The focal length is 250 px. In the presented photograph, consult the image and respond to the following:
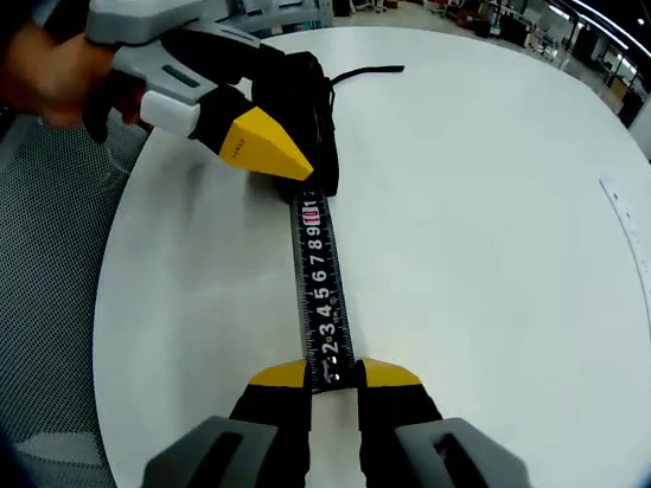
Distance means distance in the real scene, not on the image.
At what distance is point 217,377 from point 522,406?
0.623 feet

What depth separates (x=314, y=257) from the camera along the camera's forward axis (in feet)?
0.433

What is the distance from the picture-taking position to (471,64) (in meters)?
0.278

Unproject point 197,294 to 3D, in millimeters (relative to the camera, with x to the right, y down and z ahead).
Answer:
(-84, 33, 147)

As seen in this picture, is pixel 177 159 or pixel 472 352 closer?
pixel 472 352

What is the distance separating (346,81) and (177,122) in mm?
221

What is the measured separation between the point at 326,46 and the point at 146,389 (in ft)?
1.549

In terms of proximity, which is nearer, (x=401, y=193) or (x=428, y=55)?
(x=401, y=193)

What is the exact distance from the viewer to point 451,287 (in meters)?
0.136

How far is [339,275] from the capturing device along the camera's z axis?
12.9cm

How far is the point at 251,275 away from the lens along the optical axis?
0.151 metres

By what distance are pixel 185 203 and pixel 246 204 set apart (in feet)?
0.192

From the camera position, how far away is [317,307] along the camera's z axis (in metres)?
0.120

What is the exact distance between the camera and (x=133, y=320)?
141mm

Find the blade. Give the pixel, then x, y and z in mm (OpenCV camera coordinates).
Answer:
(318, 294), at (-4, 25, 123)

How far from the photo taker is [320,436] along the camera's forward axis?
106mm

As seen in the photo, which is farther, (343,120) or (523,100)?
(523,100)

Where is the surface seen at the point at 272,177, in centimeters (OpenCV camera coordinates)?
(-4.1, -5.1, 18.5)
